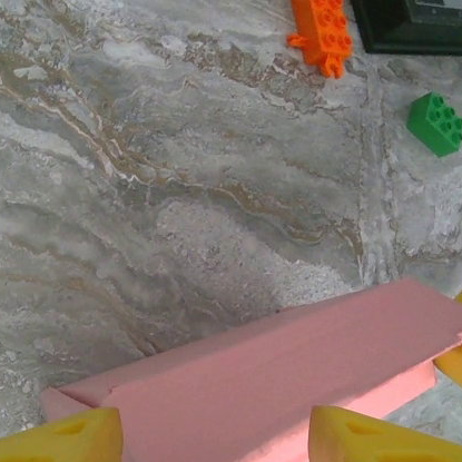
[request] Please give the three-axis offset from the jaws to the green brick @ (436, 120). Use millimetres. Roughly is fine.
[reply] 191 millimeters right; 26 millimeters up; 322 millimeters forward.
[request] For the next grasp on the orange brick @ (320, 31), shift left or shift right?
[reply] Right.
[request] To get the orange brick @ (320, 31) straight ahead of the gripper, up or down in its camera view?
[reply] Up.
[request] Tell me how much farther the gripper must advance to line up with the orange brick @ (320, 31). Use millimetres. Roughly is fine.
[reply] 292 millimeters.
